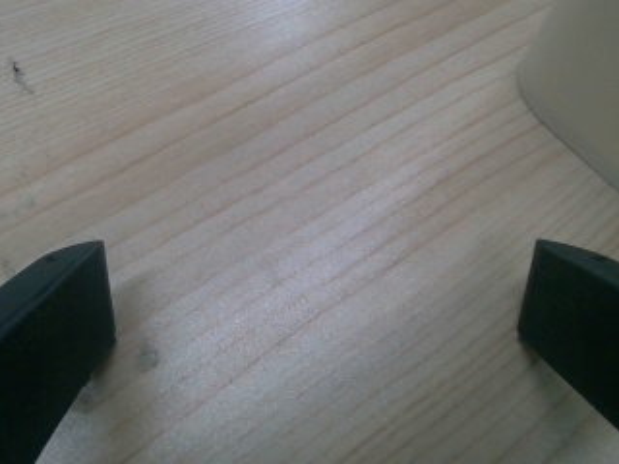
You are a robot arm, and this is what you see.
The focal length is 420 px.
farther one between the tub wall at [616, 95] and the point at [442, 58]	the point at [442, 58]
distance between the point at [325, 424] and the point at [442, 58]	14.6 cm
Euclidean distance the point at [443, 196] to the tub wall at [616, 95]	5.9 cm
